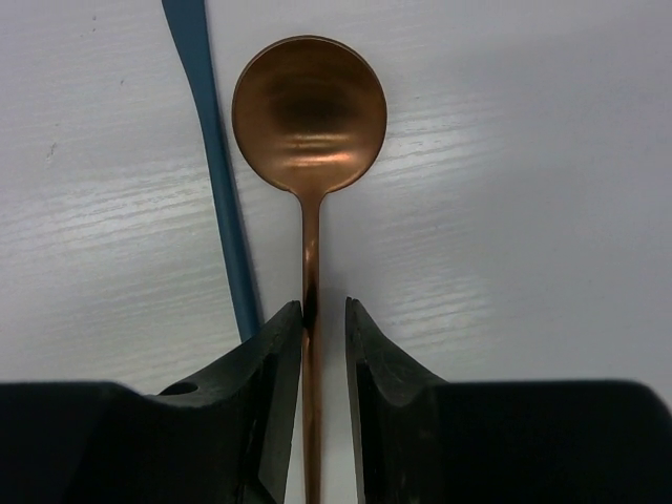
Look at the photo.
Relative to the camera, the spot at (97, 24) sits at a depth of 13.4 cm.
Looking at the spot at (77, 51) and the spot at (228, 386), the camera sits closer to the spot at (228, 386).
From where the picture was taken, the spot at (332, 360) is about 16.4 cm away.
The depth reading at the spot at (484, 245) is 15.6 cm.
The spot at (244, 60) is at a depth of 13.8 cm.
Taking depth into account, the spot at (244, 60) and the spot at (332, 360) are 11.4 cm apart.
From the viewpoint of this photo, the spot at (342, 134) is 13.6 cm away.
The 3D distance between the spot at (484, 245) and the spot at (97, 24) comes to 15.3 cm.
